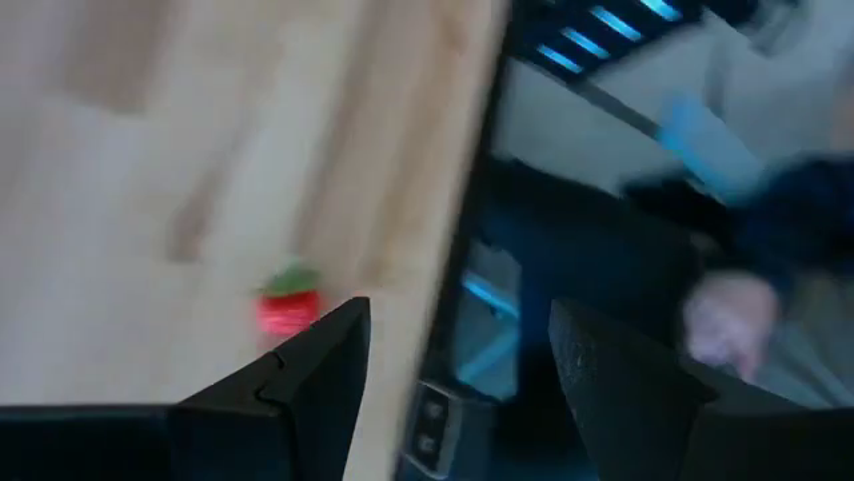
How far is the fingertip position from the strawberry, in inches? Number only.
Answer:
5.5
